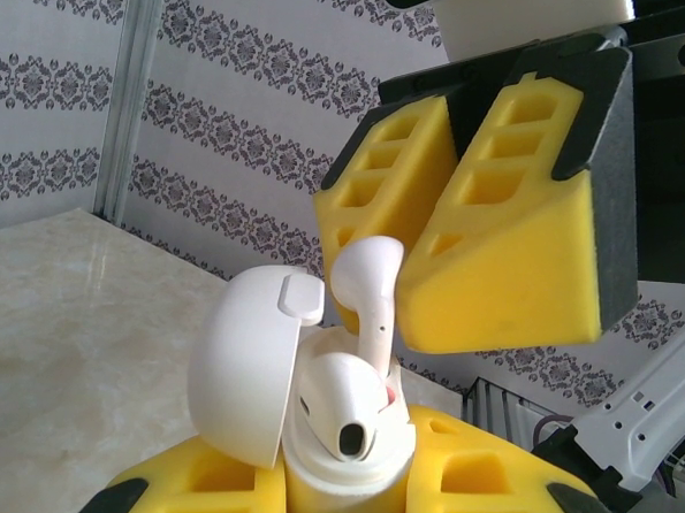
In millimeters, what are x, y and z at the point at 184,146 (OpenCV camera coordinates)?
(-269, -187, 774)

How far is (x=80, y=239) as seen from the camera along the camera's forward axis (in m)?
0.689

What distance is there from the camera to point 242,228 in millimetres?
789

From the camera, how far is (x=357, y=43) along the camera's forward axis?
2.150 feet

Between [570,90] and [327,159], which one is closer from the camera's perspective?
[570,90]

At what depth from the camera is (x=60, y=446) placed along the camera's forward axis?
0.384 metres

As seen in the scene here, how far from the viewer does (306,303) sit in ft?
0.241

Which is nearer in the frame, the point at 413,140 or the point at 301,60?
the point at 413,140

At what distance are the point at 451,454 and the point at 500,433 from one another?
64.1cm

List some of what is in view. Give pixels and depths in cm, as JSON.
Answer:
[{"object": "seated earbud", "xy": [344, 419], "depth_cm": 6.1}, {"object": "charging case", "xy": [341, 483], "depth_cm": 6.2}]

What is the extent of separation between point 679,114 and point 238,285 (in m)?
0.115

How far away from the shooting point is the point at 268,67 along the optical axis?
0.698 meters

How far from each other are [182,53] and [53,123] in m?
0.222

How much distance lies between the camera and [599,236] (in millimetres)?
78

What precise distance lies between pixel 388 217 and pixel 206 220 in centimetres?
75.0

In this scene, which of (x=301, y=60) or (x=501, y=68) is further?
(x=301, y=60)

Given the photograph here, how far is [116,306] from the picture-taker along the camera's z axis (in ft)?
1.900

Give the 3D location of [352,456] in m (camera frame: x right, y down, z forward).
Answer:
(0.001, 0.027, 0.062)
